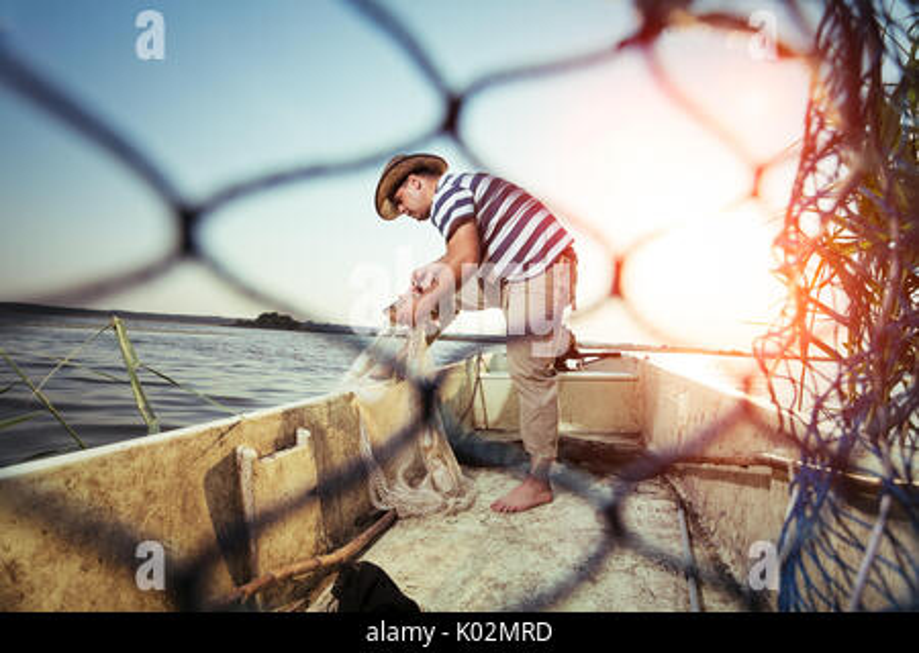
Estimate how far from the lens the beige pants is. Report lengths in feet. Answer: about 7.8 ft
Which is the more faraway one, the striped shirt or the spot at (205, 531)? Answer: the striped shirt
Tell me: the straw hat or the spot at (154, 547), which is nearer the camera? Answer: the spot at (154, 547)
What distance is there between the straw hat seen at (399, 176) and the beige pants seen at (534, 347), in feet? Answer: about 3.1 ft
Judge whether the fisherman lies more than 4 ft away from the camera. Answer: yes
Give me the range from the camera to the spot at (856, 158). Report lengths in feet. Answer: about 4.0 ft
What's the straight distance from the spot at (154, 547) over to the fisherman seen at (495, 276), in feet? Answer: about 5.1 ft
